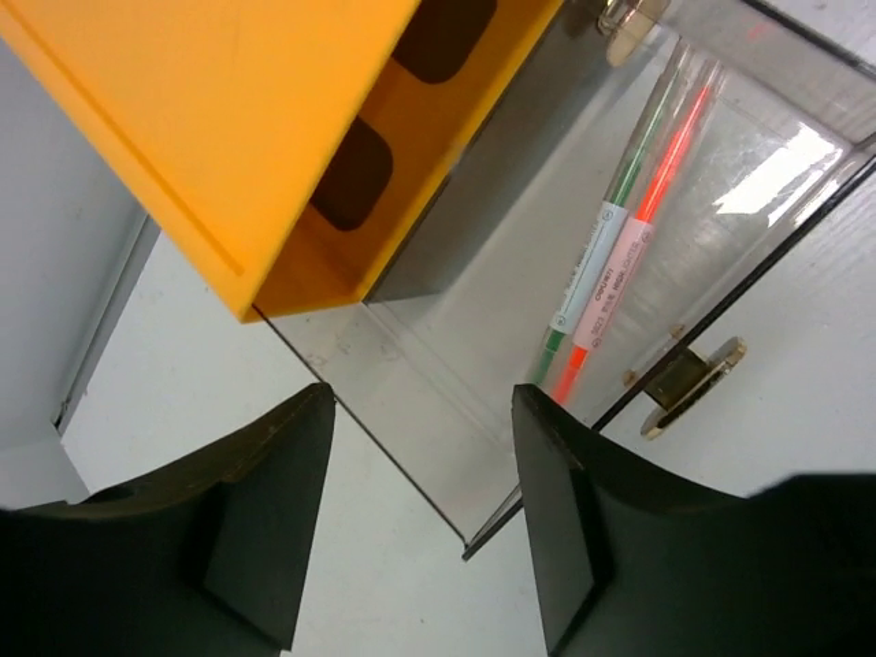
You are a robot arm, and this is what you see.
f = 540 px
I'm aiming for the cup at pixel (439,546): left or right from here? I don't see any cup in this image.
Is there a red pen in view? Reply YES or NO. YES
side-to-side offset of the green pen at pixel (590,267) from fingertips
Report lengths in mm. 58 mm to the right
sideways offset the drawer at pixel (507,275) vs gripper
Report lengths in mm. 43 mm to the right
